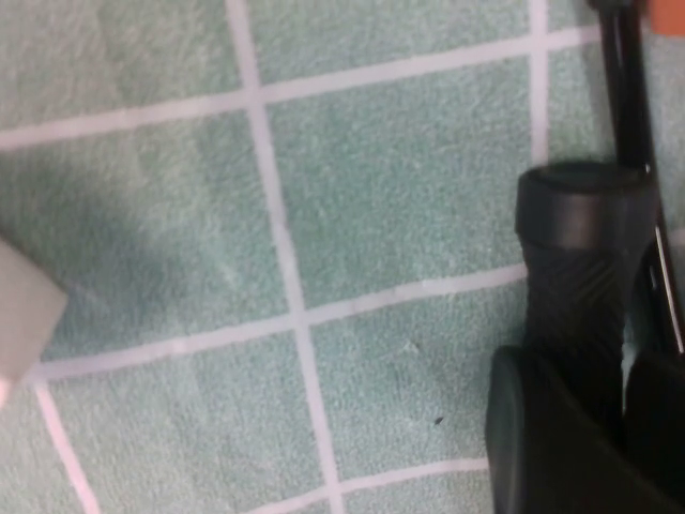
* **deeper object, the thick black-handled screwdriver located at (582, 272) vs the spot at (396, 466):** The spot at (396, 466)
